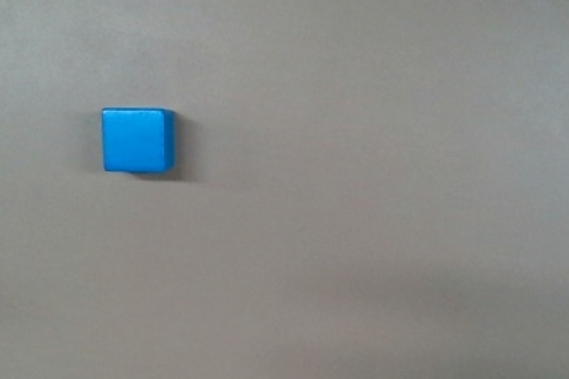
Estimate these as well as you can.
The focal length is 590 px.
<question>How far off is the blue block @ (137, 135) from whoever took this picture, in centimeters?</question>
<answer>~47.0 cm</answer>
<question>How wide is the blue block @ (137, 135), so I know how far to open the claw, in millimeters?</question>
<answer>~56 mm</answer>
